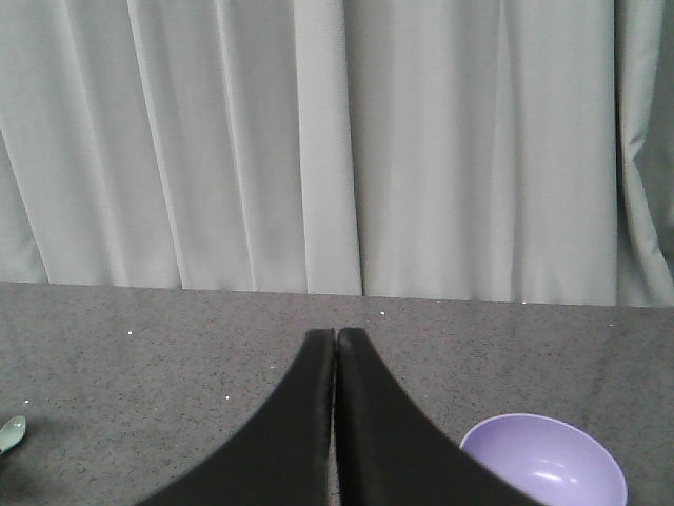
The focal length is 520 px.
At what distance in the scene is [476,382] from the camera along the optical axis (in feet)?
2.06

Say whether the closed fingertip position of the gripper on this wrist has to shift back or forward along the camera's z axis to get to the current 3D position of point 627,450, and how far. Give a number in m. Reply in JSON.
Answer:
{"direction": "forward", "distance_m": 0.398}

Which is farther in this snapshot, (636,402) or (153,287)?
(153,287)

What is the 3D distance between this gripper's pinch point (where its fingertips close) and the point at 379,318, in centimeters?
66.5

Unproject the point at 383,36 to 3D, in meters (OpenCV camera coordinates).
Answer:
(0.064, -0.276, 0.717)

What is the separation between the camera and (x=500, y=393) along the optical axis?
1.997 feet

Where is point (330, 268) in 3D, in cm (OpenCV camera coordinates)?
(-1.2, 5.1, 83.5)

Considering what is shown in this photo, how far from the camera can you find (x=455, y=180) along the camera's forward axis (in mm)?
752

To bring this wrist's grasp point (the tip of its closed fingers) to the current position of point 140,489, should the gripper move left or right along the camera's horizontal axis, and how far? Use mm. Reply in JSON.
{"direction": "left", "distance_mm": 196}

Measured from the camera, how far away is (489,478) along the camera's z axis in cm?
6.4

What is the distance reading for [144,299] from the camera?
2.888 ft

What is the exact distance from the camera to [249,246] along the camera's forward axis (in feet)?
2.78

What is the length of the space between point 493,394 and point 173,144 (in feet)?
1.88

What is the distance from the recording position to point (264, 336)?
0.75m

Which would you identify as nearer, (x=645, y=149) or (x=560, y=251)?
(x=645, y=149)

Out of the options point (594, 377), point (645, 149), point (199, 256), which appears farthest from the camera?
point (199, 256)

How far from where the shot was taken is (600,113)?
67.4 cm

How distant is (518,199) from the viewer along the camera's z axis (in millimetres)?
754

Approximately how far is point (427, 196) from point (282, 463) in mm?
729

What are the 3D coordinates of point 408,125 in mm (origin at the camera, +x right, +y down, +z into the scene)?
(102, -160, 750)

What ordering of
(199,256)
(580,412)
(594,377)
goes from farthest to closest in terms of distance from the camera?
(199,256) → (594,377) → (580,412)

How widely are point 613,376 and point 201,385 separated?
19.77 inches

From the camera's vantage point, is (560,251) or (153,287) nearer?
(560,251)

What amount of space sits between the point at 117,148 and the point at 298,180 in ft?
0.96

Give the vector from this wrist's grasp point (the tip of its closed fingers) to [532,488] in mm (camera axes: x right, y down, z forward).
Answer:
(177, 200, 356)

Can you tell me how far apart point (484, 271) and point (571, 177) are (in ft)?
0.60

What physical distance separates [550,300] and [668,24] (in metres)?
0.40
